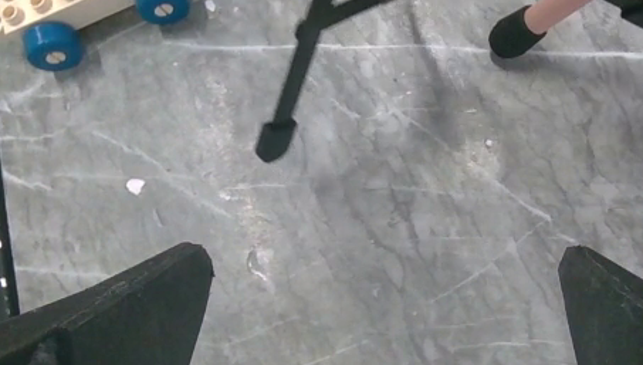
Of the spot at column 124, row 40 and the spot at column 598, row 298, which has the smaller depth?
the spot at column 598, row 298

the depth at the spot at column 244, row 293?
30.4 cm

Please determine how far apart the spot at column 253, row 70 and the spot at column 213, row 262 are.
10.2 cm

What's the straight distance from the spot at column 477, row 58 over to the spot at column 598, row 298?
20.7 cm

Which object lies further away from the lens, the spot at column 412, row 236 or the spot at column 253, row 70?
the spot at column 253, row 70

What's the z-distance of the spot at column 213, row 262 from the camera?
31.2 cm

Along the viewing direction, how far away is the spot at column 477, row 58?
30.3 cm

